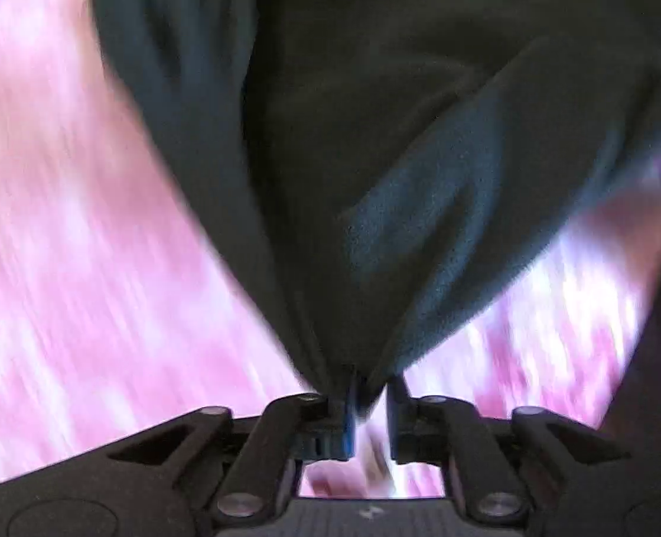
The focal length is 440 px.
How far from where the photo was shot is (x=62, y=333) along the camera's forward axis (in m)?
0.29

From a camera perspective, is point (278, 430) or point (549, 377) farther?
point (549, 377)

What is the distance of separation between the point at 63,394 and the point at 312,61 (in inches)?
11.55

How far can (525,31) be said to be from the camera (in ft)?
0.62

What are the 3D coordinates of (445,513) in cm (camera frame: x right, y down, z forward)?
(1.6, 3.6, 5.6)

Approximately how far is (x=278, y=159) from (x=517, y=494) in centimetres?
19.1

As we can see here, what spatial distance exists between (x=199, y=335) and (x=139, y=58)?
174mm

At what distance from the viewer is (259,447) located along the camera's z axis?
77 mm

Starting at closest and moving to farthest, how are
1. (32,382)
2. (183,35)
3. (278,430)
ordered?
(278,430), (183,35), (32,382)

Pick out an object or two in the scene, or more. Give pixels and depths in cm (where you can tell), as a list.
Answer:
- pink rose-patterned bed cover (55,249): 29.1 cm
- black garment (409,131)

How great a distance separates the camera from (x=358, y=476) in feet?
0.80

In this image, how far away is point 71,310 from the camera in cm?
28.6

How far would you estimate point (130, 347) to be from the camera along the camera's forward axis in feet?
0.90

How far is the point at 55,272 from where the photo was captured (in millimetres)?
291

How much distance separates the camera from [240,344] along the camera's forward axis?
0.850 ft

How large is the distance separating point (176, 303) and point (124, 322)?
0.150 ft

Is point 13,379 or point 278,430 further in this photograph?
point 13,379

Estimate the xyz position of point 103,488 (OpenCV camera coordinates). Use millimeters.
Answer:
(-39, 36, 60)
